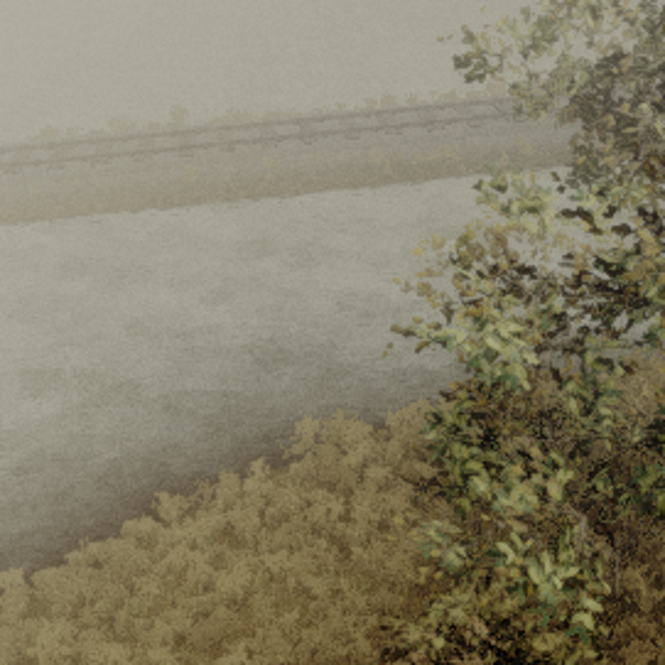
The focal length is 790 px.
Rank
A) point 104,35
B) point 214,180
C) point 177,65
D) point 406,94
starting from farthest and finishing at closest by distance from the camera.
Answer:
point 104,35 → point 177,65 → point 406,94 → point 214,180

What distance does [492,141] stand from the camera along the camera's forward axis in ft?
85.0

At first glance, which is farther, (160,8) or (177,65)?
(160,8)

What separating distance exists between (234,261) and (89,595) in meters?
10.8

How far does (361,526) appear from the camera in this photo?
1289 cm

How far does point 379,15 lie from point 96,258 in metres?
29.3

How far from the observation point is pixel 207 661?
11.4 m

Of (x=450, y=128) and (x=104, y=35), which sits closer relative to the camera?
(x=450, y=128)

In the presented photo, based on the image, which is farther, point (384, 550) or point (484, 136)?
point (484, 136)

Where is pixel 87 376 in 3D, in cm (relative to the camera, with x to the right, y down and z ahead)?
(-545, 92, 1739)

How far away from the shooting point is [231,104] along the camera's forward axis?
32.7m

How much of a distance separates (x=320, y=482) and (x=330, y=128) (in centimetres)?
1625

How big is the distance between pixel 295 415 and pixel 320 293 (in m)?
4.76

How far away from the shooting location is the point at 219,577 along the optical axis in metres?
12.2

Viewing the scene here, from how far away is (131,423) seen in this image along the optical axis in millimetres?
15950

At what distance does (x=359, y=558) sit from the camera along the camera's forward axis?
1261 centimetres

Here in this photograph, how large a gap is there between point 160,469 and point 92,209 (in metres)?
12.2

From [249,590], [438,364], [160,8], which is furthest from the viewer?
[160,8]

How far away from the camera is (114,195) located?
960 inches

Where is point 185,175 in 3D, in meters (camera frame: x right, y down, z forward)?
(-4.62, -4.99, 24.28)

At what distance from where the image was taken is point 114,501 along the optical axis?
14140mm
